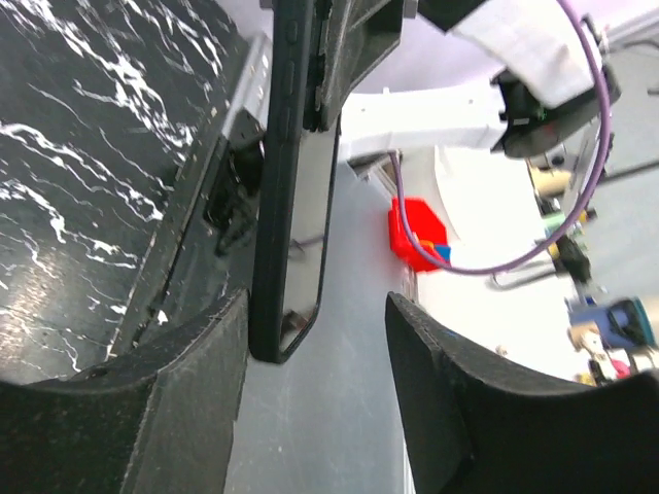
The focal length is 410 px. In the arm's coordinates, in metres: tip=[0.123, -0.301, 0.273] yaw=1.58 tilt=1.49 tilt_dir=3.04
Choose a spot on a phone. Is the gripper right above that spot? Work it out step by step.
Phone: pixel (301, 159)
Spot straight below the gripper: (296, 306)
Offset right in the picture ≈ -0.032 m
Offset up in the picture ≈ 0.037 m
Picture right, in the arm's axes = (cos(yaw), sin(yaw)) = (cos(1.58), sin(1.58)) = (-0.009, 1.000)
Picture up, in the arm's axes = (-sin(yaw), cos(yaw)) = (-1.000, -0.009)
Move = offset right * picture right + offset up * picture up = -0.032 * (-0.009, 1.000) + 0.037 * (-1.000, -0.009) = (-0.037, -0.032) m
Target = tip + move = (0.123, -0.301) + (-0.037, -0.032) = (0.086, -0.333) m
Distance to move = sqrt((-0.037)^2 + (-0.032)^2) = 0.049 m
Lined up (within 0.02 m)? 0.049 >= 0.02, so no
